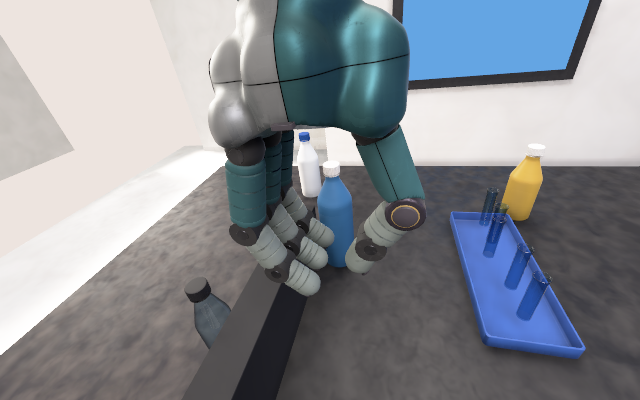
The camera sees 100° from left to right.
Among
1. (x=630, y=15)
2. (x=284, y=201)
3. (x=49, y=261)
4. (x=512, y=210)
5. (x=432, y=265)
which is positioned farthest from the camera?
(x=49, y=261)

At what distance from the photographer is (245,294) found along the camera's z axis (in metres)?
0.426

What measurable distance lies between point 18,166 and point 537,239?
5.899m

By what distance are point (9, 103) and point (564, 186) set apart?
605.3 centimetres

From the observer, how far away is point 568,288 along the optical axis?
53.7cm

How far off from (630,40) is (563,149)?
51.9cm

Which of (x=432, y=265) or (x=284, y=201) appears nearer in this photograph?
(x=284, y=201)

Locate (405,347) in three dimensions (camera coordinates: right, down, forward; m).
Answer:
(0.152, 0.262, 0.476)

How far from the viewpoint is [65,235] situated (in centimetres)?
237.0

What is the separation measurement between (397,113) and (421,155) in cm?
163.3

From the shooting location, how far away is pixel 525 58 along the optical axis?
4.185ft

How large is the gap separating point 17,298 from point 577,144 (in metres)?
3.562

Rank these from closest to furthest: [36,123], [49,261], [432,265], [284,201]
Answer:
[284,201] → [432,265] → [49,261] → [36,123]

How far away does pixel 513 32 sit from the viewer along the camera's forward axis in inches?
48.57

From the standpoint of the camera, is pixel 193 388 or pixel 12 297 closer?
pixel 193 388

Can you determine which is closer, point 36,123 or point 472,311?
point 472,311

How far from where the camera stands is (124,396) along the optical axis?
45.9 centimetres

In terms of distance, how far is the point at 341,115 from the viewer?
0.171 metres

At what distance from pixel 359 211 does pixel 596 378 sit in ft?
1.871

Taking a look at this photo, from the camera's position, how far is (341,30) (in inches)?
6.33

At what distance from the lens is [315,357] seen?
0.479 m

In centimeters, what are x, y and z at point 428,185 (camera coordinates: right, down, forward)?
(37.0, -5.0, 91.5)

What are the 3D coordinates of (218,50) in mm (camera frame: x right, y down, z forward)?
(-72, -106, 190)
